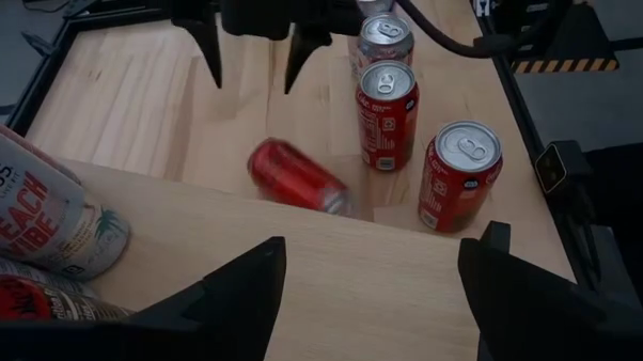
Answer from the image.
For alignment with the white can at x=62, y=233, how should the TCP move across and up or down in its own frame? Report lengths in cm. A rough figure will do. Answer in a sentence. Aligning the claw with the white can at x=62, y=233 in the gripper's frame takes 18 centimetres left and 4 centimetres down.
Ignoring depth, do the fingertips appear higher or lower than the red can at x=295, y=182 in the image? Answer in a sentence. The fingertips are lower in the image.
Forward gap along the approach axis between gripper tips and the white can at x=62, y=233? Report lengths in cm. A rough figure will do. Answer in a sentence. For the fingertips to be even with the white can at x=62, y=233, the arm must advance 9 centimetres.
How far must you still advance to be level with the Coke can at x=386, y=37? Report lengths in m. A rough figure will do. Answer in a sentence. Looking down the gripper's axis, the fingertips are behind the Coke can at x=386, y=37 by 0.31 metres.
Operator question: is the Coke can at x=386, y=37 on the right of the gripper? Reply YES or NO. YES
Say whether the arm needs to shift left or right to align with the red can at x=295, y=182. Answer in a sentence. The lateral correction needed for the red can at x=295, y=182 is to the left.
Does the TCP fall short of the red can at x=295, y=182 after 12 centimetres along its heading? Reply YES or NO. YES
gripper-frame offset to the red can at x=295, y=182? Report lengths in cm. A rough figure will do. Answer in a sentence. The TCP reaches the red can at x=295, y=182 after a tool-frame translation of 6 centimetres left, 6 centimetres down and 25 centimetres forward.
